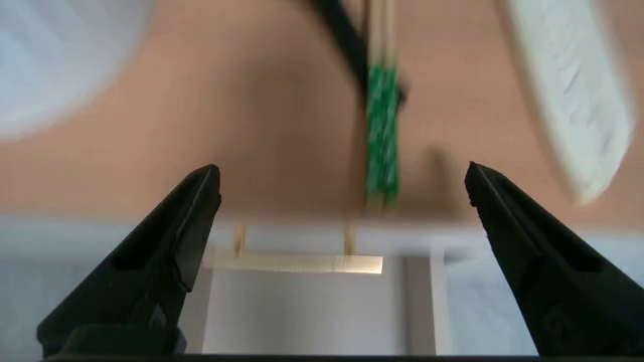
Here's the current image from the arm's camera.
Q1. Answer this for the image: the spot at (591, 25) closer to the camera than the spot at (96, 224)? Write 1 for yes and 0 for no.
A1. 0

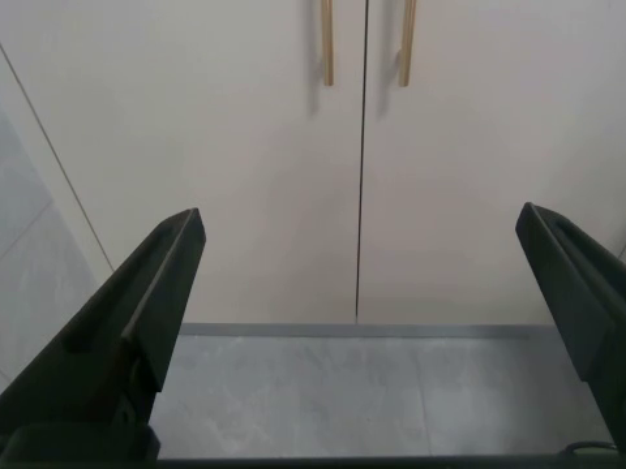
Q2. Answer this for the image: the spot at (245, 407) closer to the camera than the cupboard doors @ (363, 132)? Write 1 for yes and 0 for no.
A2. 0

